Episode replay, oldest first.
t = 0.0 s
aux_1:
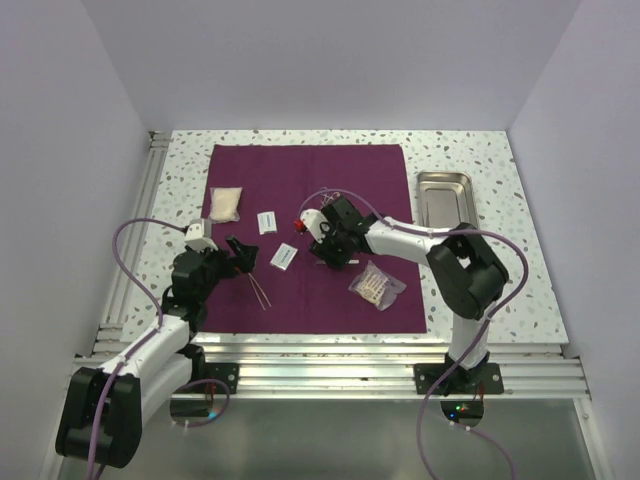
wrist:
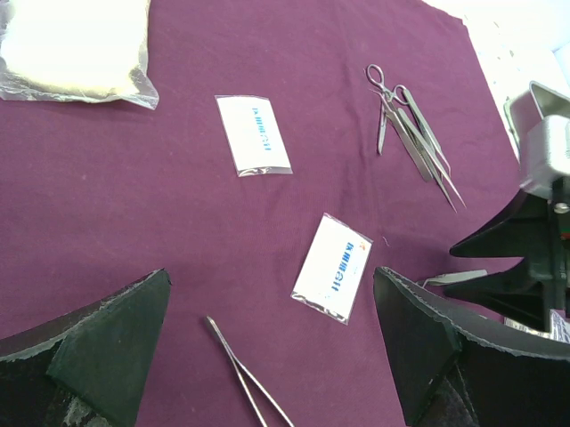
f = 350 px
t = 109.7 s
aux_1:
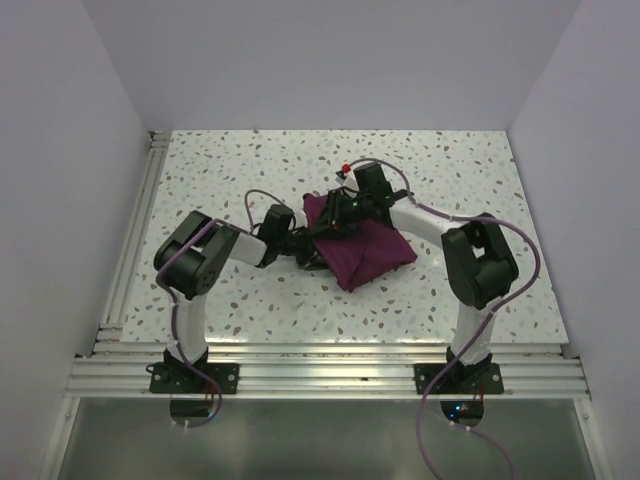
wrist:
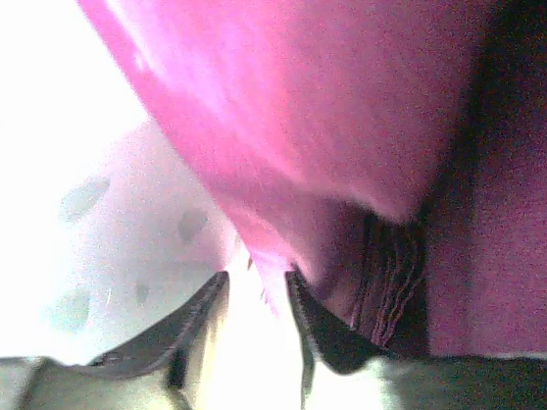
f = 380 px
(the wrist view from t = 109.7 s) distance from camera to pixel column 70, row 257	3.3 inches
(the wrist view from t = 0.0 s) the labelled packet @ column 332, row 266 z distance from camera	10.4 inches
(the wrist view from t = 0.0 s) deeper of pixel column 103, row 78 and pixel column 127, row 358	pixel column 103, row 78
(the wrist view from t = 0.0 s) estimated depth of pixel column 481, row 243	11.9 inches
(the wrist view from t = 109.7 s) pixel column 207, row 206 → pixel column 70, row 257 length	2.0 inches
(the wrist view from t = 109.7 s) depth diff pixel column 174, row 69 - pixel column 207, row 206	-1.7 inches
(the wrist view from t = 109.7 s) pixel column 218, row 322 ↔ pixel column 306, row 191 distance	1.8 inches
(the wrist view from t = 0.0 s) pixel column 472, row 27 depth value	23.1 inches
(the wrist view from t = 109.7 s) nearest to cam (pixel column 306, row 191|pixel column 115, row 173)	pixel column 115, row 173
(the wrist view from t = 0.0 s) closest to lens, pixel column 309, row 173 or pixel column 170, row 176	pixel column 170, row 176
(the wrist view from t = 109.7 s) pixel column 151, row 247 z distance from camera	4.3 inches
